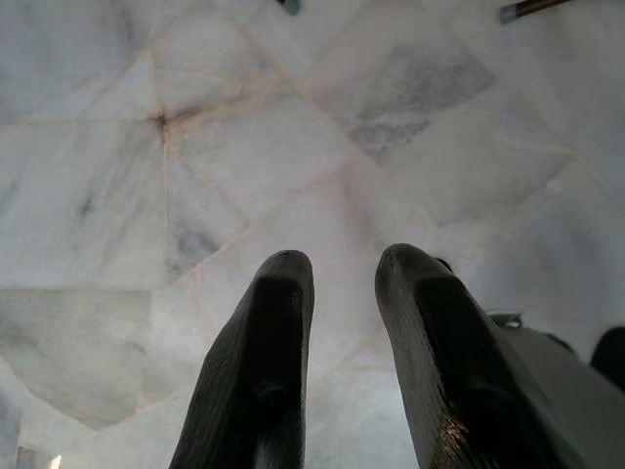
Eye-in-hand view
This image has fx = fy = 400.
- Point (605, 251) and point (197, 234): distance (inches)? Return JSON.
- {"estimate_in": 27.0}
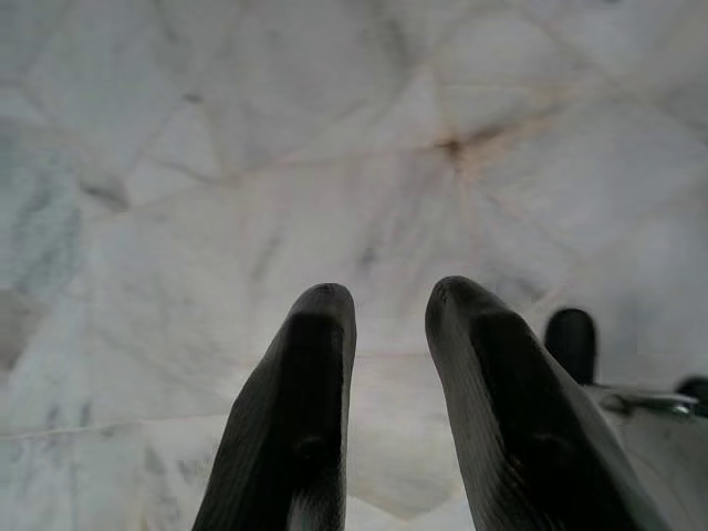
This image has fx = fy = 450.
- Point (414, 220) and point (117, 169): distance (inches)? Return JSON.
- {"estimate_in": 22.8}
